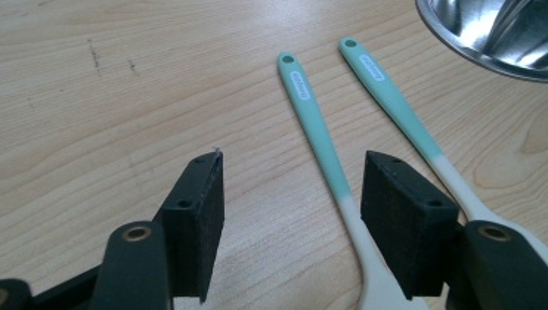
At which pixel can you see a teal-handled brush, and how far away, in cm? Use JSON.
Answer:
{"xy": [316, 126], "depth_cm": 18.7}

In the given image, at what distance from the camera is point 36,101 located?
18.9 cm

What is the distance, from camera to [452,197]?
0.589 ft

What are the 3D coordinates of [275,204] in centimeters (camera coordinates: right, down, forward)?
(0.1, 2.6, 16.7)

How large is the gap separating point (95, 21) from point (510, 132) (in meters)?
0.291

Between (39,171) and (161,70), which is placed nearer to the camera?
(39,171)

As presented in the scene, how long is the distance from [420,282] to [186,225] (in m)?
0.057

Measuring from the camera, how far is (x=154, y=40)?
22.3 cm

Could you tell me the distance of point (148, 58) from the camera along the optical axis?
21.3 centimetres

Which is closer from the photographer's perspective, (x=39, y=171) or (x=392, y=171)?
(x=392, y=171)

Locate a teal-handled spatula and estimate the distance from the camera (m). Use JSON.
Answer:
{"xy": [398, 107], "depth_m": 0.199}

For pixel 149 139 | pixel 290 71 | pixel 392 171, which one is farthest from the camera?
pixel 290 71

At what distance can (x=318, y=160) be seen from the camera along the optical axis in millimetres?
179

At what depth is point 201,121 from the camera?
0.190 metres

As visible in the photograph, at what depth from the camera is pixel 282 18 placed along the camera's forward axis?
0.801ft

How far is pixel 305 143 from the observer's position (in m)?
0.187

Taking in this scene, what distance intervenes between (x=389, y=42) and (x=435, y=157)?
10.1 cm

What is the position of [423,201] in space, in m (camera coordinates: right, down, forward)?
(0.034, 0.011, 0.075)

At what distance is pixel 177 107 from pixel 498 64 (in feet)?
0.729
